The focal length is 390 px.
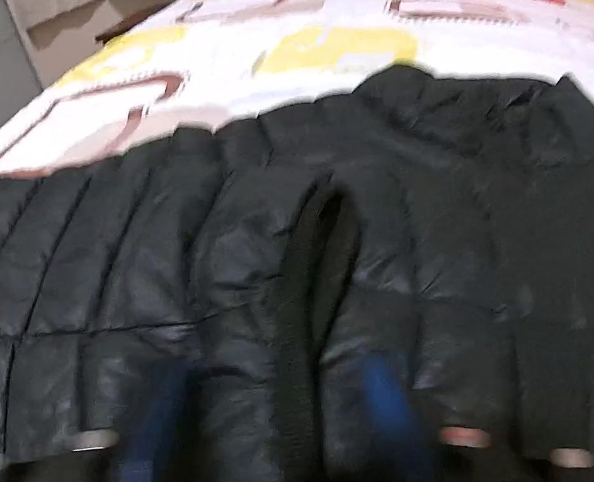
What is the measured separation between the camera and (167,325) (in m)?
0.148

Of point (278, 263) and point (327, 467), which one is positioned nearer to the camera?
point (327, 467)

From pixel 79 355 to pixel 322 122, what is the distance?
202 millimetres

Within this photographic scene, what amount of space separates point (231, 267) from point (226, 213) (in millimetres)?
37

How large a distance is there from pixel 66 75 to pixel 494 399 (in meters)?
0.760

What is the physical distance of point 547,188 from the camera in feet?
0.636

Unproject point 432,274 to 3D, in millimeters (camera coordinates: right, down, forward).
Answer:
(59, 14, 161)

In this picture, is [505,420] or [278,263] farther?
[278,263]

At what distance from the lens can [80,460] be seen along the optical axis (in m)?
0.061

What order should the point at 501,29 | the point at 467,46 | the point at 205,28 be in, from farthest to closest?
the point at 205,28 → the point at 501,29 → the point at 467,46

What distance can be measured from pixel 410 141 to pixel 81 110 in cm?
40.5

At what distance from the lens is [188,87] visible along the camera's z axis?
39.5cm

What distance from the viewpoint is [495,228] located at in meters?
0.178

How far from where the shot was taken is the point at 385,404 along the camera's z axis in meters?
0.092

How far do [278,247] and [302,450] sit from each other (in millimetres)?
87

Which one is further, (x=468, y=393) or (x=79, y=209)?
(x=79, y=209)

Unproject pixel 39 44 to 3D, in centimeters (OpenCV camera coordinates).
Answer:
(-143.7, -116.0, 162.6)

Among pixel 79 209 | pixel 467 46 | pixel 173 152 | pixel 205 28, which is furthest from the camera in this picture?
pixel 205 28

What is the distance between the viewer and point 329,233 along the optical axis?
0.170m

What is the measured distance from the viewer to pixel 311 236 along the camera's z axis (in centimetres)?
16.3

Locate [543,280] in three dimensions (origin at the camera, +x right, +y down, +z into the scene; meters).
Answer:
(0.116, 0.016, 0.154)

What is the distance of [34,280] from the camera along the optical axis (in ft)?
0.551

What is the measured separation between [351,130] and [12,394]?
241 mm
